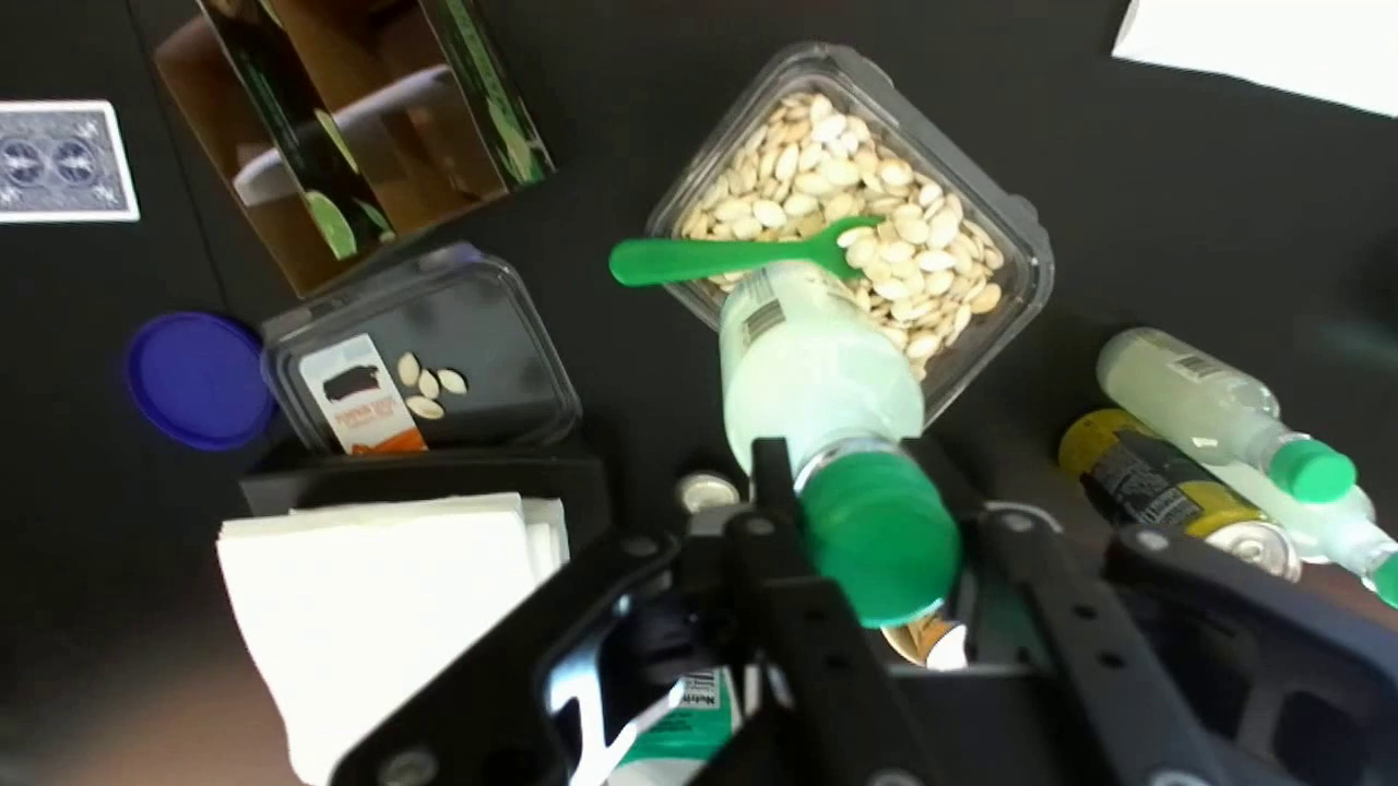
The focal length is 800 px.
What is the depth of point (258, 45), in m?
0.302
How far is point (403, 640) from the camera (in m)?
0.460
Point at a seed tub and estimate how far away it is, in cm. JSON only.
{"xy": [956, 154], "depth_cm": 39.2}
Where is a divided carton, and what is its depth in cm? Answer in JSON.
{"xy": [492, 99], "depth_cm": 38.2}
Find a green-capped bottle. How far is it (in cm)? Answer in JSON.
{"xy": [820, 371], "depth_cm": 18.7}
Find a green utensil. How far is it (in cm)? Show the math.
Location: (709, 260)
Endpoints: (611, 273), (844, 248)
Apparent size = sqrt((844 - 611)^2 + (273 - 248)^2) = 234 px
Real size: about 12.5 cm
Depth = focal length * real size / apparent size = 800 * 12.5 / 234 = 42.7 cm
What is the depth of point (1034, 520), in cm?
12.8
